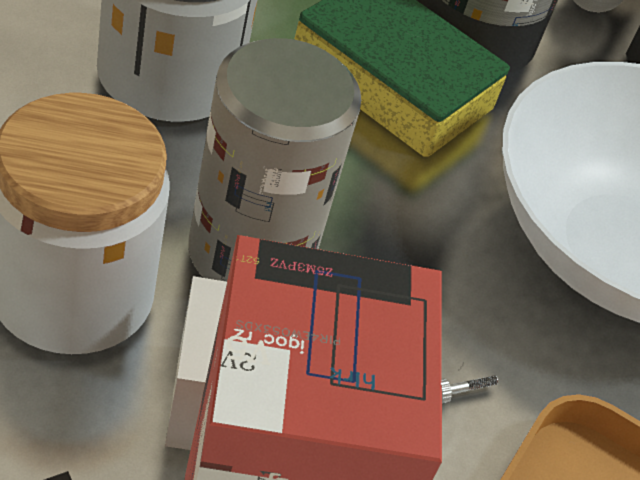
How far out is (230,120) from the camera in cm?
53.1

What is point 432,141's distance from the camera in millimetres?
694

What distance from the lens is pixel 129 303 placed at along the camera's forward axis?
0.555 m

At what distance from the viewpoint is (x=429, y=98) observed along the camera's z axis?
0.686m

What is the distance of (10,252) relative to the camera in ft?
1.717

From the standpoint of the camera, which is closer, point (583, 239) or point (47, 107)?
point (47, 107)

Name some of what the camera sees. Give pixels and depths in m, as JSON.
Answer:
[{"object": "sponge", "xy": [408, 66], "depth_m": 0.701}, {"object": "jar", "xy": [79, 221], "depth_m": 0.499}]

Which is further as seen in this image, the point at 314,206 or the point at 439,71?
the point at 439,71

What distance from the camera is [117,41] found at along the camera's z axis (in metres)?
0.649

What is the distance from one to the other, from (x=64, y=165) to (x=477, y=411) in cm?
23.4

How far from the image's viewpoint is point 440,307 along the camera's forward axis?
39.3 cm

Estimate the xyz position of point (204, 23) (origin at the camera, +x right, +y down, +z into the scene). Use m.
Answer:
(-0.060, -0.112, 0.627)

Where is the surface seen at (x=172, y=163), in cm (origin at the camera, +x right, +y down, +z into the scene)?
(-8.1, -4.2, 66.4)

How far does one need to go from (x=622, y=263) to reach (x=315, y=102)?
232 millimetres

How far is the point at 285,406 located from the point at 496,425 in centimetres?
25.8

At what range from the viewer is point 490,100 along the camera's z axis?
2.388ft

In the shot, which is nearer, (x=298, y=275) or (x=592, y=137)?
(x=298, y=275)

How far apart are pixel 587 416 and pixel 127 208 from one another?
0.818 ft
